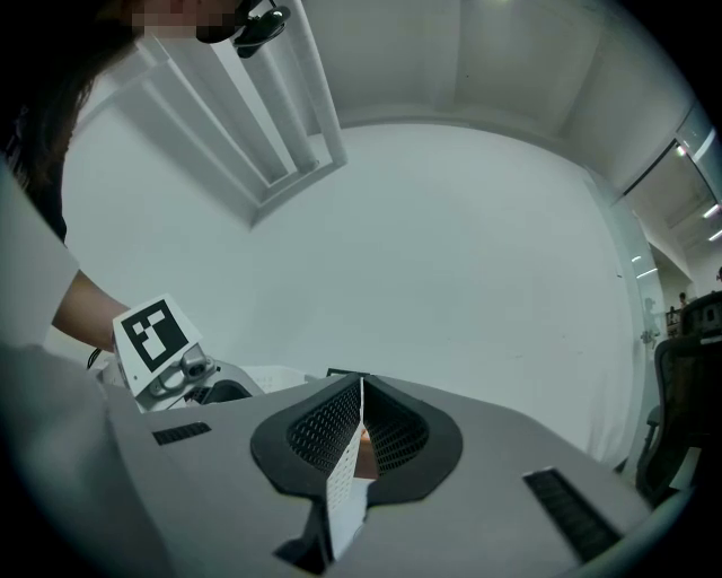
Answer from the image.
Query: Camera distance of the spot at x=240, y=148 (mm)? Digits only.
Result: 667
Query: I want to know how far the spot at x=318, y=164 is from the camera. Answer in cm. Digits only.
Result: 91.6
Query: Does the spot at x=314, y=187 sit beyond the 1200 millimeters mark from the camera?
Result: No.
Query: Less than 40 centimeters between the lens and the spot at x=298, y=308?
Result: No.
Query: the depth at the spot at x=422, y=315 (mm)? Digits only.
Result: 588
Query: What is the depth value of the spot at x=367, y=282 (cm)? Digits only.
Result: 65.4
